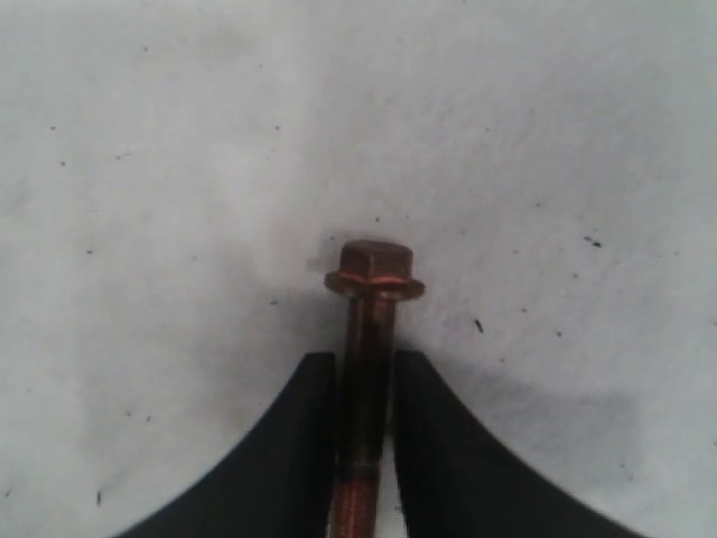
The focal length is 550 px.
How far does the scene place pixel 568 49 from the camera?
11.4 centimetres

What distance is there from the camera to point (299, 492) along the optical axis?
7.1 centimetres

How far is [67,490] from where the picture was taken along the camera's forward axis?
122 millimetres

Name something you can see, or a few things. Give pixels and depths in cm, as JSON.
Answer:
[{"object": "copper-coloured bolt", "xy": [374, 275], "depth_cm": 10.2}]

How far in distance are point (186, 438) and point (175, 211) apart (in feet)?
0.162

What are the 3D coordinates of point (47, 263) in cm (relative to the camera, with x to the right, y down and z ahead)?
(-6.6, 0.4, 11.9)

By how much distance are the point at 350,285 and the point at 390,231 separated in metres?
0.020

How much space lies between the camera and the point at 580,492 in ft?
0.394

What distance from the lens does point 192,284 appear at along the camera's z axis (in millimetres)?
119

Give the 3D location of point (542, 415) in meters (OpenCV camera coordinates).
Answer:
(0.039, 0.036, 0.119)

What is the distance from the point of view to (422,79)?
0.379ft

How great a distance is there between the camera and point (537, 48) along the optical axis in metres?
0.115

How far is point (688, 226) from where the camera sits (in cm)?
11.6

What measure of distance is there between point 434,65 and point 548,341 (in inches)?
2.48
